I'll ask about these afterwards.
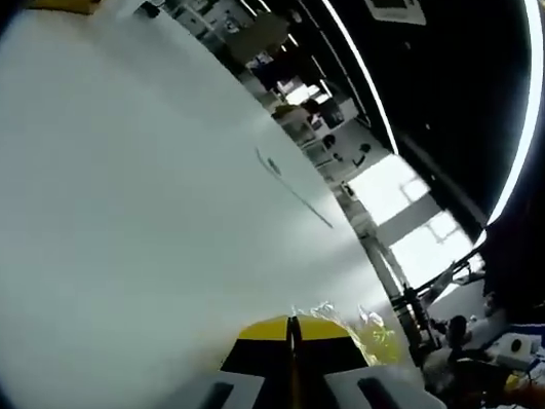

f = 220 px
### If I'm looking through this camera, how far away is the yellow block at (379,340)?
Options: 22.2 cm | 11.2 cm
22.2 cm

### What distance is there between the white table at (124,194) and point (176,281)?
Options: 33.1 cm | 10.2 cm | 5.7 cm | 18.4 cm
5.7 cm

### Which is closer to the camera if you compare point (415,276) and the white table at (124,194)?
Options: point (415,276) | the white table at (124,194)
the white table at (124,194)

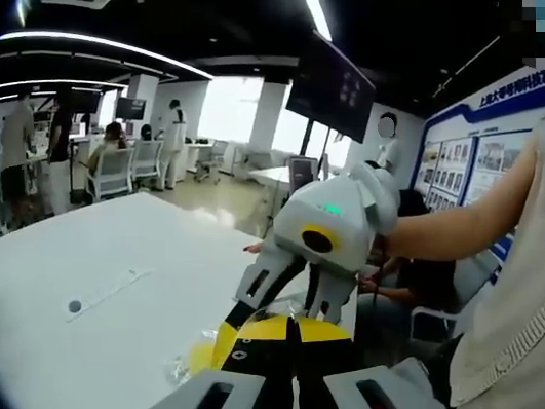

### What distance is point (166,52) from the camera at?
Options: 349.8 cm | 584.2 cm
349.8 cm

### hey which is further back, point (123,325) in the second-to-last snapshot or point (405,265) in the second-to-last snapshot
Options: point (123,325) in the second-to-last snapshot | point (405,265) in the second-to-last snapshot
point (405,265) in the second-to-last snapshot

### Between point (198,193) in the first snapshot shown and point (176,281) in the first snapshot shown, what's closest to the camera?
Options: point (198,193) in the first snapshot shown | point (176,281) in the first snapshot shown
point (176,281) in the first snapshot shown

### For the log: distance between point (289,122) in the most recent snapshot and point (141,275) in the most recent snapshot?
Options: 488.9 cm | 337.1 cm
488.9 cm

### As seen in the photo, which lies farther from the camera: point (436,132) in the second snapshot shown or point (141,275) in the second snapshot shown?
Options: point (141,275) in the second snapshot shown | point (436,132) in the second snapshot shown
point (436,132) in the second snapshot shown

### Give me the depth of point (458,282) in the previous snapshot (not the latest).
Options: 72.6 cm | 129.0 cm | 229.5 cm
129.0 cm

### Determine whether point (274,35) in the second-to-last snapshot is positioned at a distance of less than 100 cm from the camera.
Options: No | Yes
No

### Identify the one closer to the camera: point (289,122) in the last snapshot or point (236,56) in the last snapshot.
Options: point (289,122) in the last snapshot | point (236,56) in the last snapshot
point (236,56) in the last snapshot

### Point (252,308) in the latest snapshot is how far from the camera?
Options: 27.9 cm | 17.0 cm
17.0 cm

